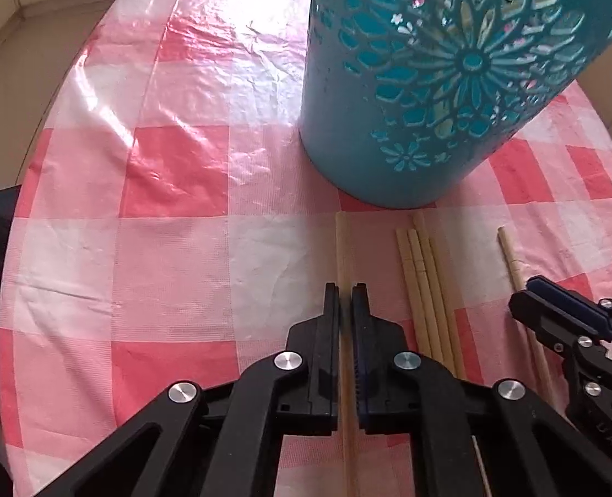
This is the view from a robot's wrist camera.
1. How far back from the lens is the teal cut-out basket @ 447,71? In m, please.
0.086 meters
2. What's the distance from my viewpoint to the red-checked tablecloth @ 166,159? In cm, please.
16.5 centimeters
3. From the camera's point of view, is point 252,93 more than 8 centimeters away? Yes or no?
Yes
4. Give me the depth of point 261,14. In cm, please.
22.2 centimeters
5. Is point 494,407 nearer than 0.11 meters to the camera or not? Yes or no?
Yes
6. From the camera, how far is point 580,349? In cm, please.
10.9 centimeters
